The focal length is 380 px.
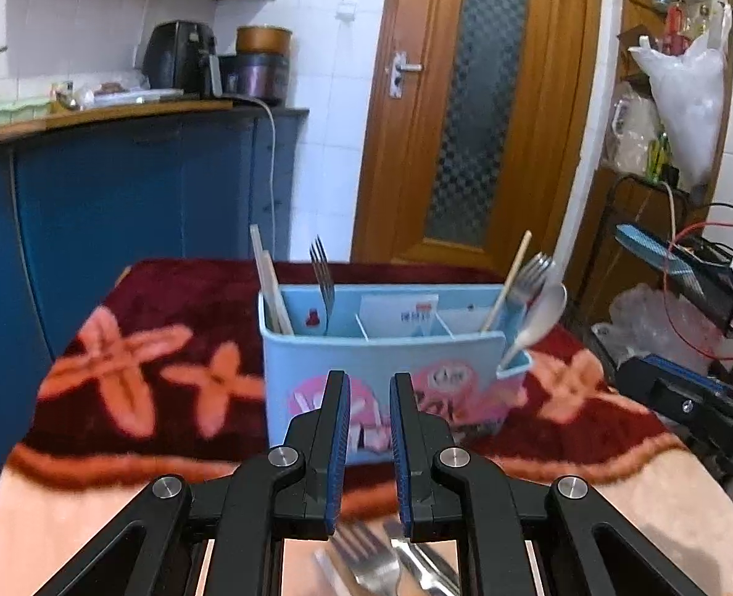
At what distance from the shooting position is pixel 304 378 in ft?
0.672

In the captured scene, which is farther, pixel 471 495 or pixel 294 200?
pixel 294 200

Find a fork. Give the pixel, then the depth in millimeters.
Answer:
(374,570), 163 millimeters

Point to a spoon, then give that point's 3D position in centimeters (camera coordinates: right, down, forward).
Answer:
(541, 318), at (13.5, 1.7, 27.3)

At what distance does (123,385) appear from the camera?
0.263 m

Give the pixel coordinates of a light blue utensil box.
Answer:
(381,373)

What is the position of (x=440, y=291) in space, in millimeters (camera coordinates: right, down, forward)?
(53, -5, 272)

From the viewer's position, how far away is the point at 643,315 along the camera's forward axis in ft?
1.548

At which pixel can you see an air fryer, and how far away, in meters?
[177, 55], 0.864 meters

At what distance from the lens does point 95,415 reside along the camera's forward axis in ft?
0.758

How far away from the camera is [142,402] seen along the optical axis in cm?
25.5

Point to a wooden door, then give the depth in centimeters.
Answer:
[479, 77], 120.0 centimeters

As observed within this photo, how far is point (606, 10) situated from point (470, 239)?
3.853ft

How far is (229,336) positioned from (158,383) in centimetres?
9.0

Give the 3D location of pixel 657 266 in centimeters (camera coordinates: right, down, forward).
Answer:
(41.3, -4.1, 42.5)

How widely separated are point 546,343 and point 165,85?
3.859 feet

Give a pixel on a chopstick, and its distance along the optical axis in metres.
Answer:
(509, 282), 0.283 metres

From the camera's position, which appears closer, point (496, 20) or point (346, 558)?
point (346, 558)

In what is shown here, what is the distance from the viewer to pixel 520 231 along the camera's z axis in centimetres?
144.3

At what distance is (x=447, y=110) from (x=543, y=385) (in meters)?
1.212

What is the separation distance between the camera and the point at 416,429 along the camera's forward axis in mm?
89

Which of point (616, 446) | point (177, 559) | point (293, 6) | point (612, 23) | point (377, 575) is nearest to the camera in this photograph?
point (177, 559)

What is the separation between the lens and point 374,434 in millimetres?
236
